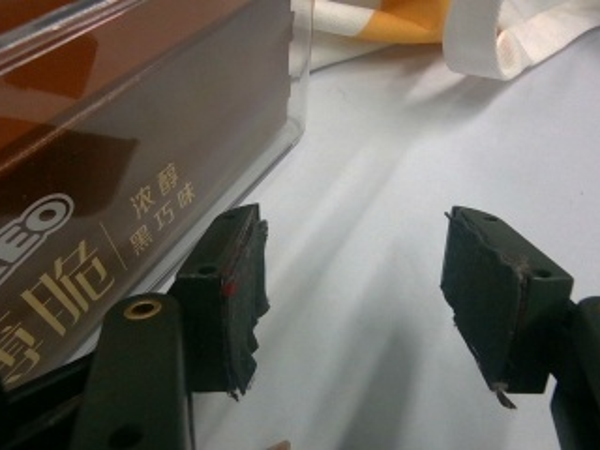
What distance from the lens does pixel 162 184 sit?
107 mm

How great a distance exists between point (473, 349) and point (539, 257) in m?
0.024

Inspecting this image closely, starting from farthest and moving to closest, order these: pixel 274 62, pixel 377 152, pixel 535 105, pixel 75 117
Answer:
pixel 535 105
pixel 377 152
pixel 274 62
pixel 75 117

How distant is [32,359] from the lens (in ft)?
0.301

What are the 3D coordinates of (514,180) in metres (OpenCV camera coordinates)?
(0.086, -0.018, 0.158)

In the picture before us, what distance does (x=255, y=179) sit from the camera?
149 mm

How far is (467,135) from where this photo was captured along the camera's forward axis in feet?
0.567

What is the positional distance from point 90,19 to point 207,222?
7.1cm

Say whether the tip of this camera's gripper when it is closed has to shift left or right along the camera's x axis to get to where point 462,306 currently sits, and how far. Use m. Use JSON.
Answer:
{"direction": "right", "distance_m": 0.021}

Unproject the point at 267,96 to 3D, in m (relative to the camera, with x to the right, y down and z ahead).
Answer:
(-0.011, -0.043, 0.137)

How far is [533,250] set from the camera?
0.075 metres

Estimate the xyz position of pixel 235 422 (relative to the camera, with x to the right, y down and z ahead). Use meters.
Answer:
(-0.016, 0.050, 0.103)

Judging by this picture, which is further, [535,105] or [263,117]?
[535,105]

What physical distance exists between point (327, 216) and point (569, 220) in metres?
0.091

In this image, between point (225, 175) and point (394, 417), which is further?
point (225, 175)

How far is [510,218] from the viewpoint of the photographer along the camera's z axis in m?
0.147

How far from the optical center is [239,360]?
0.077 metres

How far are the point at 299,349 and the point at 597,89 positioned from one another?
201 millimetres

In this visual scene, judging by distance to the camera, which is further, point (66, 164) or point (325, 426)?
point (325, 426)

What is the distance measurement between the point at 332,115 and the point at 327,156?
25 millimetres

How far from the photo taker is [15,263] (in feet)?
0.256

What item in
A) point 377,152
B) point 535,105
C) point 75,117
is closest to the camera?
point 75,117

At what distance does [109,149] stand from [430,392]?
3.94 inches

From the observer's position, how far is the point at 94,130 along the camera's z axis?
8.2 centimetres

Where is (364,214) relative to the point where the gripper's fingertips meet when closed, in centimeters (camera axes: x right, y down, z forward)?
(0.9, -0.6, 3.4)

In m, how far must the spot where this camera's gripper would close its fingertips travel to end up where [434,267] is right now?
0.039

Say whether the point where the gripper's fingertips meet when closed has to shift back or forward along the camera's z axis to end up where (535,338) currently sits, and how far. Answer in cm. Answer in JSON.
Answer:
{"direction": "back", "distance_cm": 4.2}
